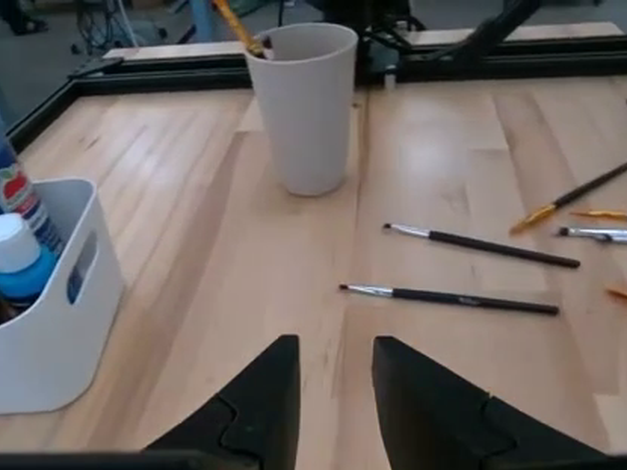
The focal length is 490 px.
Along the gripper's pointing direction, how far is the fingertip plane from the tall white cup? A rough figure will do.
About 266 mm.
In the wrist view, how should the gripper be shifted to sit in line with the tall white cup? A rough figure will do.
3 mm left; 69 mm up.
